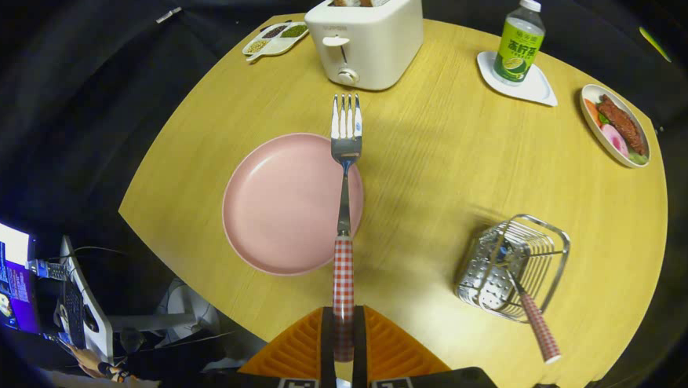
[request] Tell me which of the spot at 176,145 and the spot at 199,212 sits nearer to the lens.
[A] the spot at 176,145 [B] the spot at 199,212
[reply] [B]
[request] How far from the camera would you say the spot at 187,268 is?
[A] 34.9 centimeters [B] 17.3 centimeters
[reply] [A]
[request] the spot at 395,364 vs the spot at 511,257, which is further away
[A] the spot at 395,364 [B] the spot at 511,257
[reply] [B]
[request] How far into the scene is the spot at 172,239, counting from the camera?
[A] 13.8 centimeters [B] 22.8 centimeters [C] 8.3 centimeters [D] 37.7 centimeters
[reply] [D]
